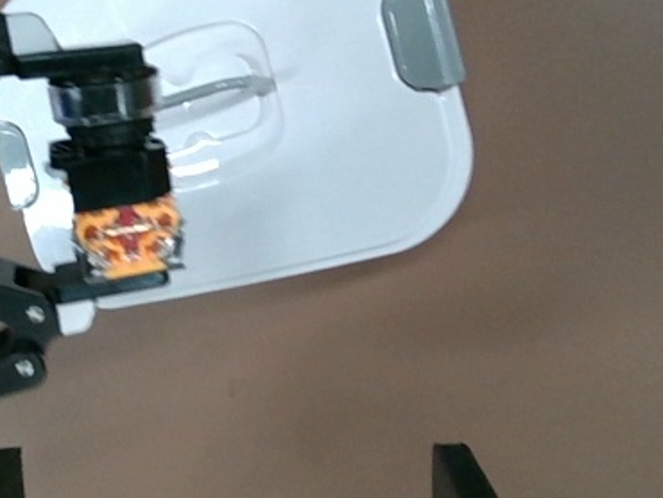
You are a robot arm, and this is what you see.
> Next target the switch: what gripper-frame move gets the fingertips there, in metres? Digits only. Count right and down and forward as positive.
-0.036, -0.046, +0.066
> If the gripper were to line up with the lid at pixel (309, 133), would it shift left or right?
right
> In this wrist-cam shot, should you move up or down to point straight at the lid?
up
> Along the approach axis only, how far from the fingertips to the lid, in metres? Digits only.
0.270
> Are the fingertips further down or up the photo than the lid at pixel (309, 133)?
down
